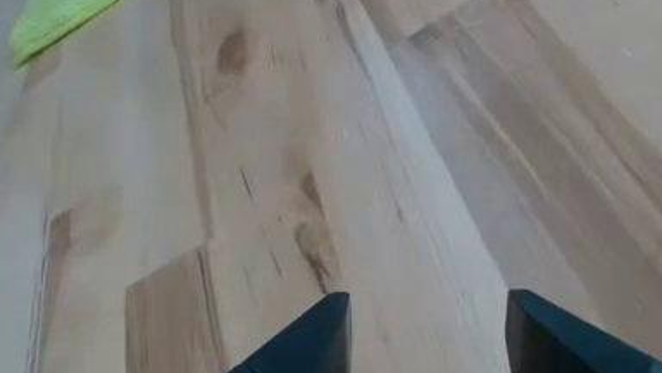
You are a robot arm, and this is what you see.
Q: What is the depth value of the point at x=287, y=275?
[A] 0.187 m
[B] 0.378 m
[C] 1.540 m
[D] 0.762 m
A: A
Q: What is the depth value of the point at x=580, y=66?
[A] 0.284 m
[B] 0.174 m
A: B
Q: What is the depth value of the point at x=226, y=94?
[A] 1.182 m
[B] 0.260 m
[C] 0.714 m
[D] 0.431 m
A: B
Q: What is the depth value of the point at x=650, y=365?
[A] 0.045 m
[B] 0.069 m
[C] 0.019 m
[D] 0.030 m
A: B
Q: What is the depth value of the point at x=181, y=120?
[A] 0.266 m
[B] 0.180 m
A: A
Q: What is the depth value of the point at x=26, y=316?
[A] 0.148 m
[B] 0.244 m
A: B
